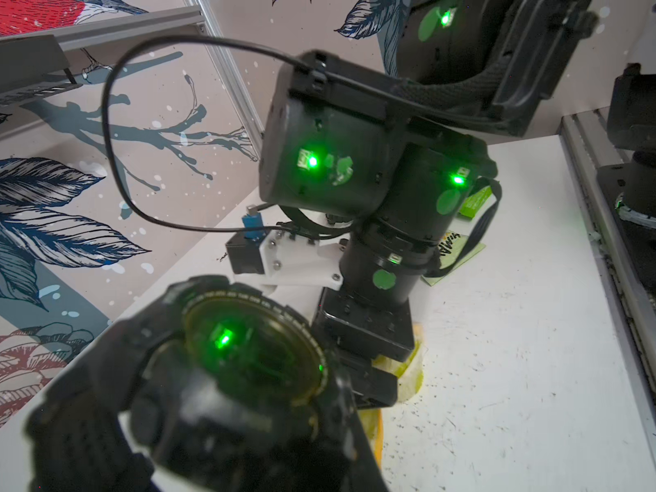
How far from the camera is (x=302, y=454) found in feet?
0.21

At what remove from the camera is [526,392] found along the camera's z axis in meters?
0.22

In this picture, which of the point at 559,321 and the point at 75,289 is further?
the point at 75,289

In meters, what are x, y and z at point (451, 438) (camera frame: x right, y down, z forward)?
(0.095, 0.138, 0.217)

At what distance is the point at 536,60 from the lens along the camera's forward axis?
11.4cm

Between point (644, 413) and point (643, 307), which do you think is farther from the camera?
point (643, 307)

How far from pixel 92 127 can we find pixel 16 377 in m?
0.43

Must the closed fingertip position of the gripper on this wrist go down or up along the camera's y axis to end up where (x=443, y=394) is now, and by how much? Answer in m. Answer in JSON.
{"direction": "down", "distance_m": 0.071}

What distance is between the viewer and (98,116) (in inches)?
20.98

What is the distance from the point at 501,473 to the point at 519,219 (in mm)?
282

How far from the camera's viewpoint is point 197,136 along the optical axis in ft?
2.31

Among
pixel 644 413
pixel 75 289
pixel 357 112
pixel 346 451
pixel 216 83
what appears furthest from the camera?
pixel 216 83

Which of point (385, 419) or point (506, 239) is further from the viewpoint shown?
point (506, 239)

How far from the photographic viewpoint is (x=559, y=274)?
0.957 feet

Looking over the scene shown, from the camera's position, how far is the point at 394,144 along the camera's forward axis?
134 millimetres

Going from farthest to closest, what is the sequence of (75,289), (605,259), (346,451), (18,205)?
(75,289) > (18,205) > (605,259) > (346,451)

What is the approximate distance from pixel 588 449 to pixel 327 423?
0.23 m

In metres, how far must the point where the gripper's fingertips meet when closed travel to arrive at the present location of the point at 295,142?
0.09

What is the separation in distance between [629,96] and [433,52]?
0.23 m

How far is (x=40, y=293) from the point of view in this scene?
1.530ft

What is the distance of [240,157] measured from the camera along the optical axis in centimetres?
82.0

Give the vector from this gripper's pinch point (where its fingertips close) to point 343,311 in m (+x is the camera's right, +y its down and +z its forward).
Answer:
(0.012, -0.009, 0.085)

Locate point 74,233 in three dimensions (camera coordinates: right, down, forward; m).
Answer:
(-0.476, -0.022, 0.504)

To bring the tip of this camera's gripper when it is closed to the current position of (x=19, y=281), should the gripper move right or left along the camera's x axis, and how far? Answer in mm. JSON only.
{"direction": "left", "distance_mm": 509}

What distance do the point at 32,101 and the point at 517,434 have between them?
0.78 metres

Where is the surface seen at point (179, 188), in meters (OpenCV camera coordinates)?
(-0.367, -0.134, 0.672)

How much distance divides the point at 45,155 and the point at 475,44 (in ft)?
2.18
